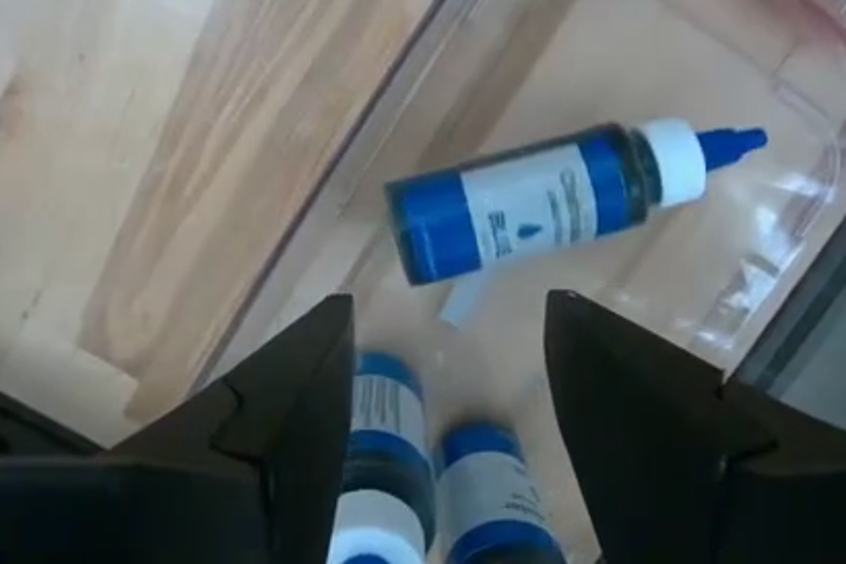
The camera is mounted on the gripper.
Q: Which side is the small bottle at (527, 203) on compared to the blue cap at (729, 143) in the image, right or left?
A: Left.
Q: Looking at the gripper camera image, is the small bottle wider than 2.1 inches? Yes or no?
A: No.
